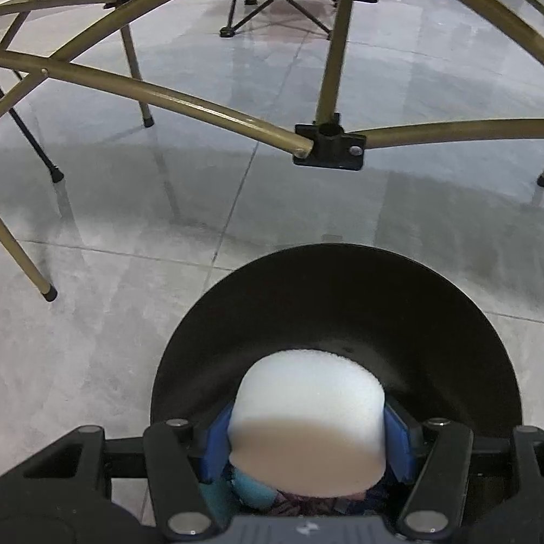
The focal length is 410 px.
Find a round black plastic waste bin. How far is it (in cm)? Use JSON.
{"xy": [448, 323], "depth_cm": 26.7}
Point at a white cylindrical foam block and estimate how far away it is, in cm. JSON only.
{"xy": [309, 420], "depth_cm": 11.7}
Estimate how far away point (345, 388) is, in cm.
12.4
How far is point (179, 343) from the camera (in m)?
0.233
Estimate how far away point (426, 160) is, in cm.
70.8
